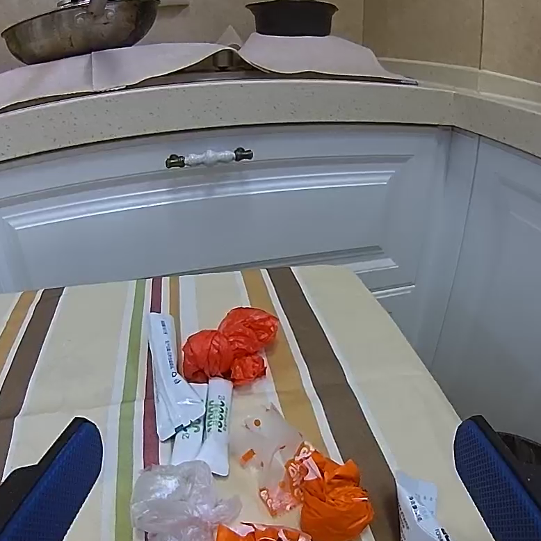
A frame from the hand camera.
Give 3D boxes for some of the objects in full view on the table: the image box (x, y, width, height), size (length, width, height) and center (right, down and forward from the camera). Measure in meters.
white snack wrapper: [148, 313, 57, 128], [0.119, 0.037, 0.032], [-0.080, 0.083, 0.344] m

